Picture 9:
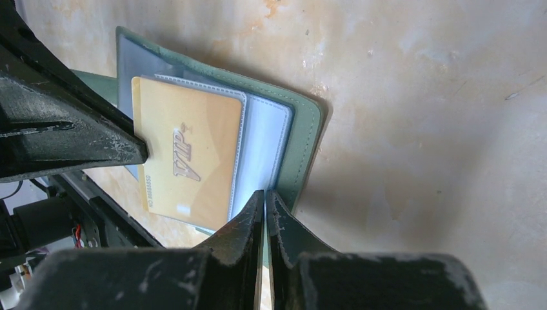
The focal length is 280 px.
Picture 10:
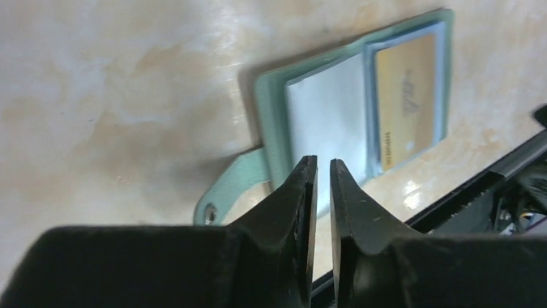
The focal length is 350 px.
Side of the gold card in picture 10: right.
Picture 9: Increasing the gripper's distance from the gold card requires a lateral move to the right.
